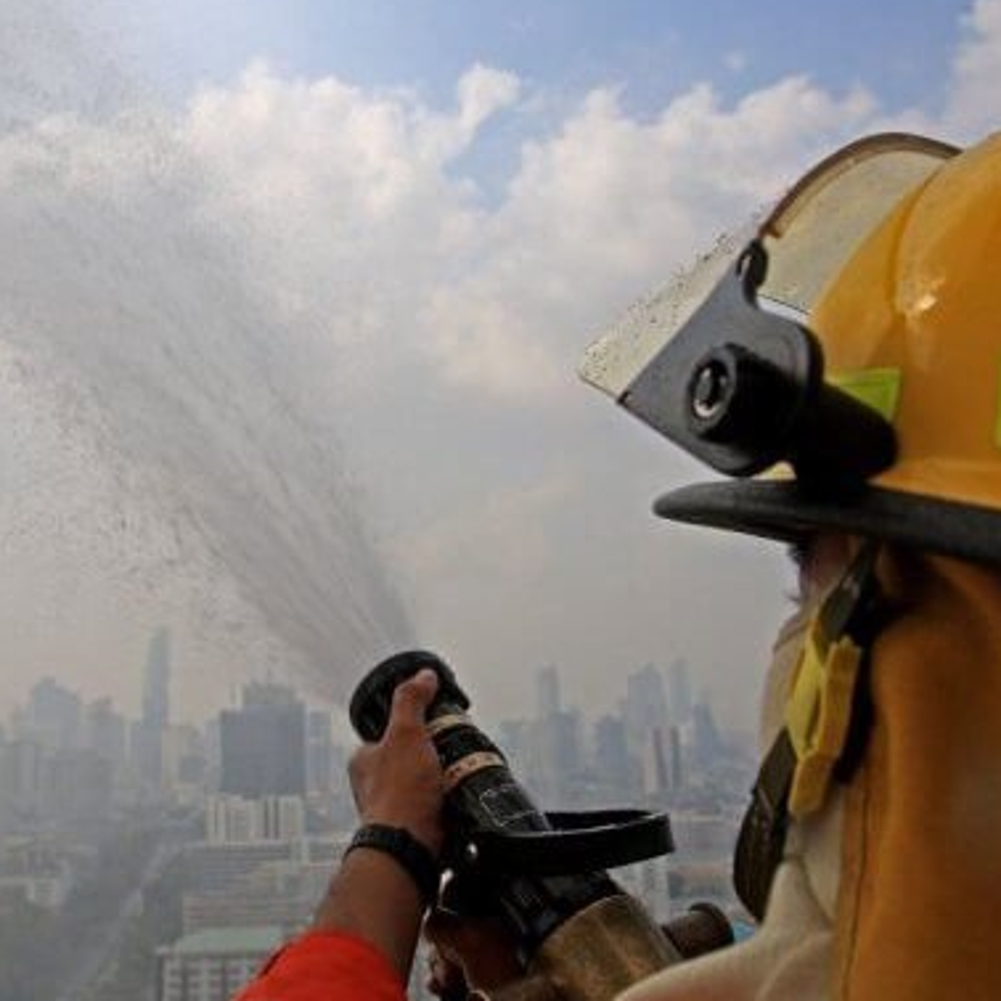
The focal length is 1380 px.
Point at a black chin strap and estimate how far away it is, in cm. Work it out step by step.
Pixel: (782, 756)
Opposite edges: (742, 901), (880, 544)
Apparent size = √((880 - 742)² + (901 - 544)²) = 383 px
Real size ≈ 14.0 cm
Distance = focal length · real size / apparent size = 1380 · 14.0 / 383 = 50.4 cm
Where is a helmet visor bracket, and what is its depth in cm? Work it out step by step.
Pixel: (758, 332)
Opposite edges: (689, 451), (891, 136)
Apparent size = √((891 - 689)² + (451 - 136)²) = 374 px
Real size ≈ 13.9 cm
Distance = focal length · real size / apparent size = 1380 · 13.9 / 374 = 51.3 cm
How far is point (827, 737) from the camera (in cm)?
46.2
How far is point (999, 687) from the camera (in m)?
0.427
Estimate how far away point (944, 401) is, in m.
0.456
